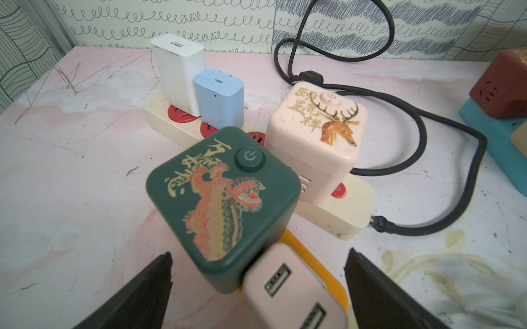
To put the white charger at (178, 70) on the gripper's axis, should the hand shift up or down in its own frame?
The gripper should go up.

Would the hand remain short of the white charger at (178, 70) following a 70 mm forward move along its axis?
Yep

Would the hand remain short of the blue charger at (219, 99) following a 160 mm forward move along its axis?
Nope

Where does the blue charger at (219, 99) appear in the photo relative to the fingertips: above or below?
In the photo, the blue charger at (219, 99) is above the fingertips.

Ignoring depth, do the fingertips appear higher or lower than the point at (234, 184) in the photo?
The fingertips are lower in the photo.

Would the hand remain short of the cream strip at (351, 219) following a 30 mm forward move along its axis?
Yep

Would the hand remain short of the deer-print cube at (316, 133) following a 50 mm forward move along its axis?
Nope

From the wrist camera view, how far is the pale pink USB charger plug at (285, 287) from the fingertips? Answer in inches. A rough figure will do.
Close to 1 in.

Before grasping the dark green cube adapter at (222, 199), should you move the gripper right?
Nope

